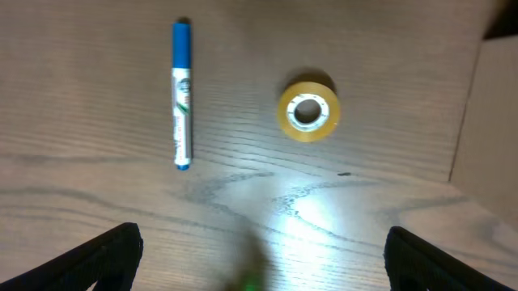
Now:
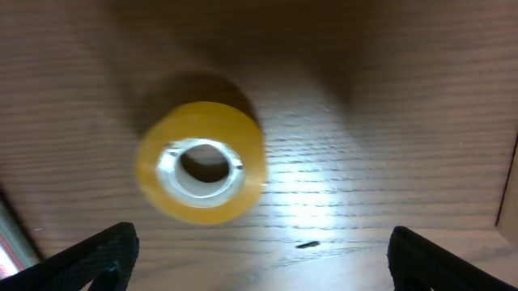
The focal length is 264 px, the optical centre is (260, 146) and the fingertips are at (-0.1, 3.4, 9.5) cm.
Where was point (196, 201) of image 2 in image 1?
[300, 128]
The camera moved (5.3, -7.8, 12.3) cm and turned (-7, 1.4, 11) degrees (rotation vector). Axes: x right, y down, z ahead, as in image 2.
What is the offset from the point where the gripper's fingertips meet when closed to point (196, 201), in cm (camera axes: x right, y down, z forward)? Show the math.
Match in image 1: (300, 128)
Lens distortion: small
Without the rotation = (300, 128) rotated by (7, -1.4, -11) degrees = (287, 89)
Shift in y = 89 - 201 = -112 px
Pixels from centre = 89 - 146 = -57 px
Depth = (focal length * move down - pixels from centre * move ahead) / shift = (264 * (-7.8) - (-57) * 12.3) / (-112) = (-2059.2 - (-701.1)) / (-112) = -1358.1 / (-112) = 12.1 cm
Right of the camera = (x - centre x) * depth / focal length = (196 - 260) * 12.1 / 264 = -2.9 cm
Down from the camera = (y - centre y) * depth / focal length = (201 - 146) * 12.1 / 264 = 2.5 cm
From the fingertips = (right, down, depth) - fingertips = (-2.9, 2.5, 12.1) - (-0.1, 3.4, 9.5) = (-2.8, -0.9, 2.6) cm
Between the fingers? no
